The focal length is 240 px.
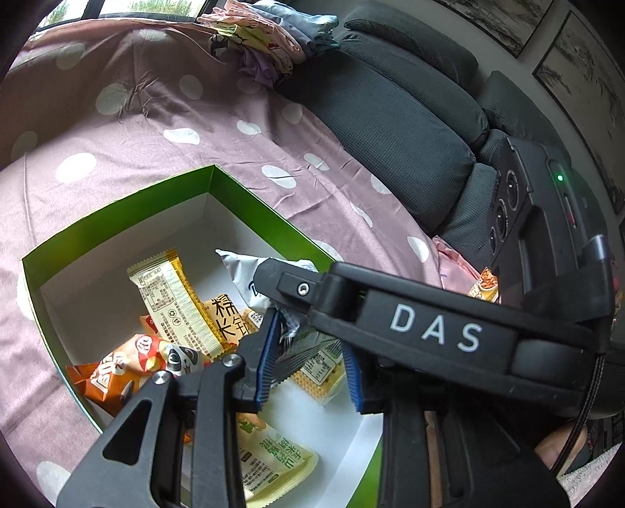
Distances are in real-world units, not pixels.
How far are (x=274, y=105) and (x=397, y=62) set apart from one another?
48.5 centimetres

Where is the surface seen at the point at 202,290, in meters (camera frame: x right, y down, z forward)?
(-0.099, 0.031, 0.197)

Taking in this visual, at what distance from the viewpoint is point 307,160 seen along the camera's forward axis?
53.8 cm

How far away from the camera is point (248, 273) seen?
115mm

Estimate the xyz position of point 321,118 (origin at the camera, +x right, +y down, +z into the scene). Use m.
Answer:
(0.022, -0.385, 0.595)

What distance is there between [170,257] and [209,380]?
0.431ft

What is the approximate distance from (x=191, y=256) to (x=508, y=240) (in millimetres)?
246

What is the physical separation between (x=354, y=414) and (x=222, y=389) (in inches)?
7.10

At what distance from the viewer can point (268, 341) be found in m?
0.084

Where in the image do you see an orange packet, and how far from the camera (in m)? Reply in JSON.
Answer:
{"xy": [129, 367], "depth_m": 0.073}

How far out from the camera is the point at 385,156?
0.592 meters

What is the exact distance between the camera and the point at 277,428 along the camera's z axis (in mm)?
150

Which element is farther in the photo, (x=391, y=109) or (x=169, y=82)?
(x=391, y=109)

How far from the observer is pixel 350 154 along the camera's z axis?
0.578 m

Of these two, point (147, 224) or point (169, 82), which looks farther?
point (169, 82)

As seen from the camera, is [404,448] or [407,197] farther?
[407,197]

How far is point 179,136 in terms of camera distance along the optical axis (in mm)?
324

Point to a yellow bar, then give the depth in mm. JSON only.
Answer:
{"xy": [175, 297], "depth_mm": 143}

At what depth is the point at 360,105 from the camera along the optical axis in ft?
1.945
